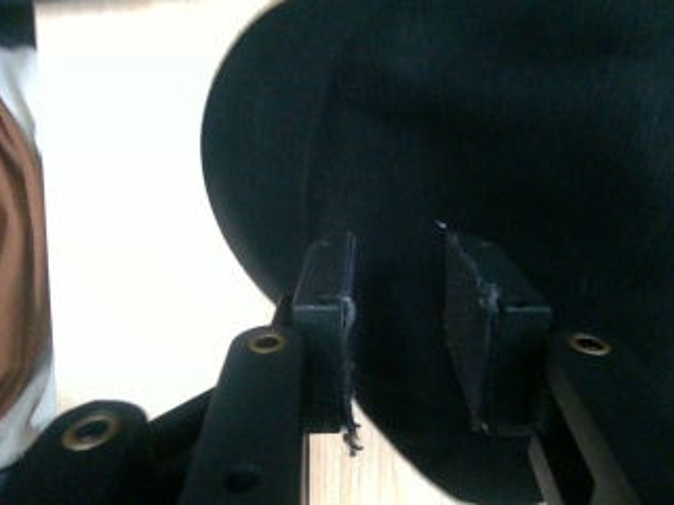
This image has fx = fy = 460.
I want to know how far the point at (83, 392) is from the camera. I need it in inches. 13.1 in.
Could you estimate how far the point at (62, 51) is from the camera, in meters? 0.340 m.
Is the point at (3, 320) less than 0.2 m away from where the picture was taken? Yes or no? No.
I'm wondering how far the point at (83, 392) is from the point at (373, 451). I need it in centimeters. 21.5 cm.
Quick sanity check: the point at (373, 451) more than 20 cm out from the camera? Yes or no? Yes.
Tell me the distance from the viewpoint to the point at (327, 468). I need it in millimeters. 343 mm.
